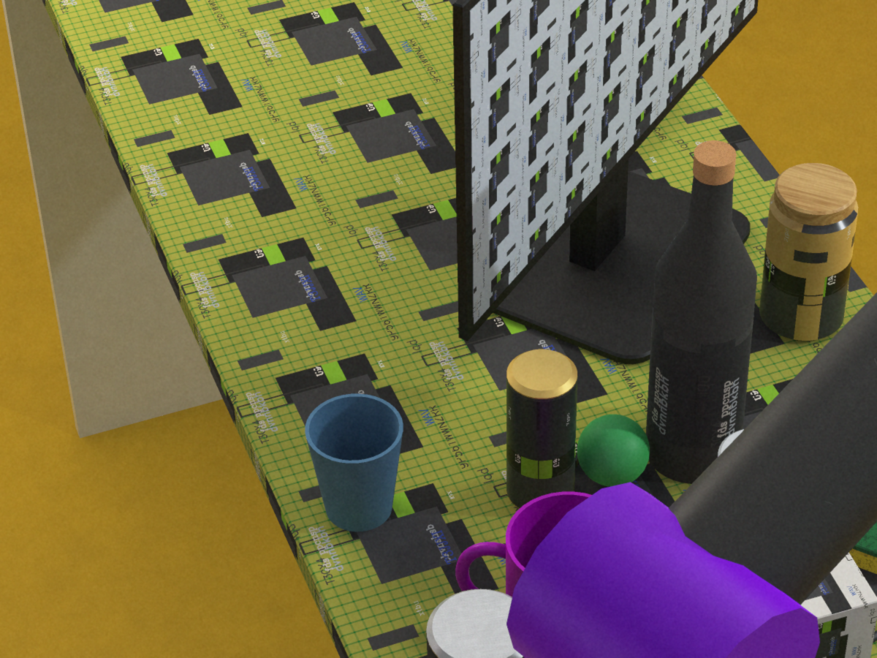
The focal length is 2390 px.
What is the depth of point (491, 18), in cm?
167.2
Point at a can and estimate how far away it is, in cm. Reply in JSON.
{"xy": [540, 425], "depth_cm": 178.5}
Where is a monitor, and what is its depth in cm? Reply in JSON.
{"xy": [568, 156], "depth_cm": 188.3}
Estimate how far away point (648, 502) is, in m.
1.03
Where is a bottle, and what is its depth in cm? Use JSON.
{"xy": [701, 327], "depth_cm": 176.4}
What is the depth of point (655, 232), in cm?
208.7
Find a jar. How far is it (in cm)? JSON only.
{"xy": [808, 251], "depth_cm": 192.2}
